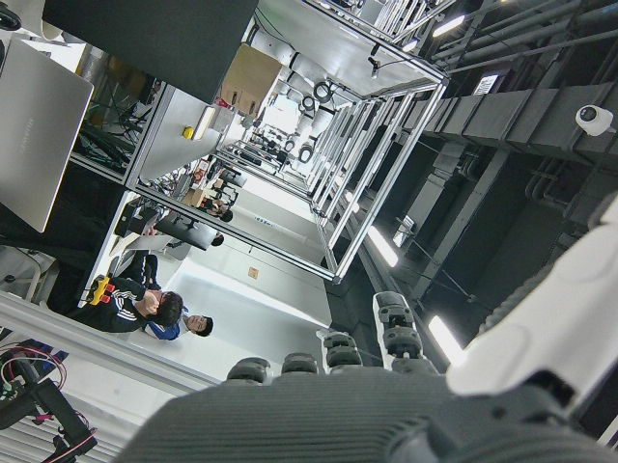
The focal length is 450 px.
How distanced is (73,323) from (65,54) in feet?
2.451

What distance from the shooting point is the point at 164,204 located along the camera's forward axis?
248.6 cm

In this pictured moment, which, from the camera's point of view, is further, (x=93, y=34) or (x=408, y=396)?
(x=93, y=34)

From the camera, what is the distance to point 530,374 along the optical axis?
11.7 centimetres

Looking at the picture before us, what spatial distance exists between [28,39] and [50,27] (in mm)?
137

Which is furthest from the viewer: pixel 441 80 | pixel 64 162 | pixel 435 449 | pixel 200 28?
pixel 441 80

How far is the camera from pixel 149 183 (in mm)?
2678

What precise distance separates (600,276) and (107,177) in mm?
2391

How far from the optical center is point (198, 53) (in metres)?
0.724

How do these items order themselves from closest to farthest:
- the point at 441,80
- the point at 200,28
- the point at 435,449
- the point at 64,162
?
1. the point at 435,449
2. the point at 200,28
3. the point at 64,162
4. the point at 441,80

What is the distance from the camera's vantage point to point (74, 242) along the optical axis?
8.035 feet

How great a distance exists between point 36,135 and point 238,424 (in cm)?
94.9

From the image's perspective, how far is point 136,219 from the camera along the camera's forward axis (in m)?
2.498

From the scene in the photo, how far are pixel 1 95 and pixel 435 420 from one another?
1.053m

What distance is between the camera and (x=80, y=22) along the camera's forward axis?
735 mm

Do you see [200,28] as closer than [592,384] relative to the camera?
No

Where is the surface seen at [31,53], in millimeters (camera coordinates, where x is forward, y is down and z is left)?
(846, -345, 530)

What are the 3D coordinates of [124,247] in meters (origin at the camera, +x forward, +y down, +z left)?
(2.779, 0.079, 1.155)

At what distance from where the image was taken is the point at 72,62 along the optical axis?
3.751ft

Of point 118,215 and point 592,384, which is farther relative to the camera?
point 118,215

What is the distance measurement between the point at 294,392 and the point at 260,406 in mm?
10

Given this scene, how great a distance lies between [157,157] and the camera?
2557 mm

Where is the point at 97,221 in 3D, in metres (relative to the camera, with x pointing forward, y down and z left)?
(2.397, -0.072, 1.142)
